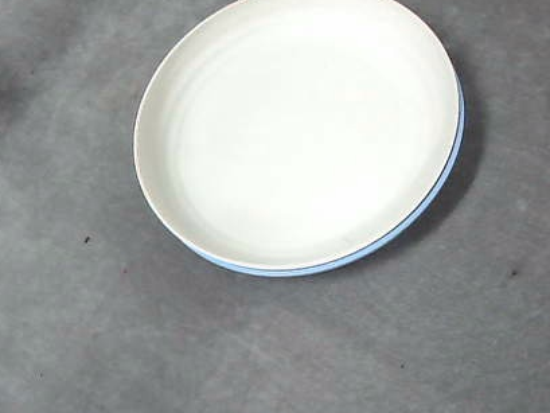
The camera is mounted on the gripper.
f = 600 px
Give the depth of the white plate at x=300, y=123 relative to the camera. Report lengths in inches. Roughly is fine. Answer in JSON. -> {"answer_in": 16}
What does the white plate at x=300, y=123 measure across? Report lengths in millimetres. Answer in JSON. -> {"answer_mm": 201}
